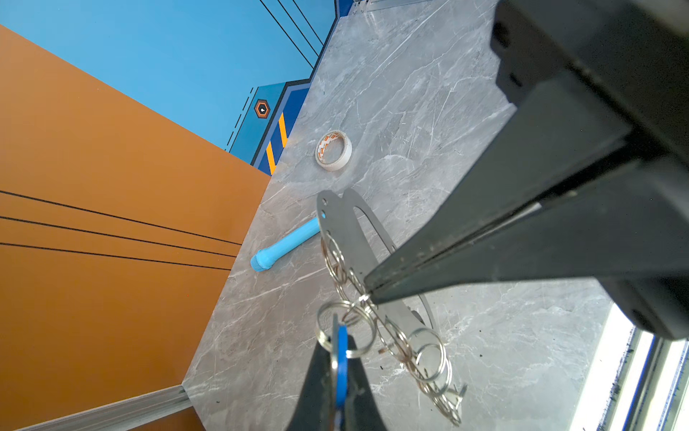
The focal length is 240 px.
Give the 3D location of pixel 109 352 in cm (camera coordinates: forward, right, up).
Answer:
(51.9, -48.7, -28.4)

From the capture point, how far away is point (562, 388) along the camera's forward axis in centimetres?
30.5

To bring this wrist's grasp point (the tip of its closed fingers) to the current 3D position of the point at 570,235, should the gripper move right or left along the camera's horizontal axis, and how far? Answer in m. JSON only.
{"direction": "right", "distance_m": 0.053}

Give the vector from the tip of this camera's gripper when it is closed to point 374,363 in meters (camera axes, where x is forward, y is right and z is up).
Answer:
(0.333, 0.070, -0.200)

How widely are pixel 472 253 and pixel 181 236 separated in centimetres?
64.1

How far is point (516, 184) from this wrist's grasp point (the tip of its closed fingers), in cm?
8.1

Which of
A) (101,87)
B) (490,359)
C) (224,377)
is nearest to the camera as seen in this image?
(490,359)

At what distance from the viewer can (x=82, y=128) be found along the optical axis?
40.1 cm

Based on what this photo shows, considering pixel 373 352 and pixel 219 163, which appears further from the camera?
pixel 219 163

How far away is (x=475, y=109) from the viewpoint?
0.451 meters

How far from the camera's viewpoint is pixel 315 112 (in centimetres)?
68.2

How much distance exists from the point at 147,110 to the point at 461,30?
0.650m

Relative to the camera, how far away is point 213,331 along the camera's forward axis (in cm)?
66.4

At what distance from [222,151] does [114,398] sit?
1.927 ft

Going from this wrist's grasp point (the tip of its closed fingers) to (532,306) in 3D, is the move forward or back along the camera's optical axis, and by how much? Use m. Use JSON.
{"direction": "forward", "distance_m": 0.245}

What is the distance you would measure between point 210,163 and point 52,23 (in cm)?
29.2

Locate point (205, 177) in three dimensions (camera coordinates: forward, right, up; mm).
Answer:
(572, -308, 74)

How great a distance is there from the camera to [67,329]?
17.93 inches

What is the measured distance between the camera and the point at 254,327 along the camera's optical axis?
1.939 ft

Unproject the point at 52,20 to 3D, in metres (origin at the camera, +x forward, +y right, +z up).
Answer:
(0.350, -0.413, 0.261)

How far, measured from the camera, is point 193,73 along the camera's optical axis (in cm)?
49.8

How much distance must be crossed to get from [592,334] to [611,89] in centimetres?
40.4

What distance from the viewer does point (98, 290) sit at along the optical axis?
47.4 centimetres

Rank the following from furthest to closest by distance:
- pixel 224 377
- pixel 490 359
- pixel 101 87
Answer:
pixel 224 377, pixel 101 87, pixel 490 359

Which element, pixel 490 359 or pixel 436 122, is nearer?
pixel 490 359

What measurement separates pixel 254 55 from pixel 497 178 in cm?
66.6
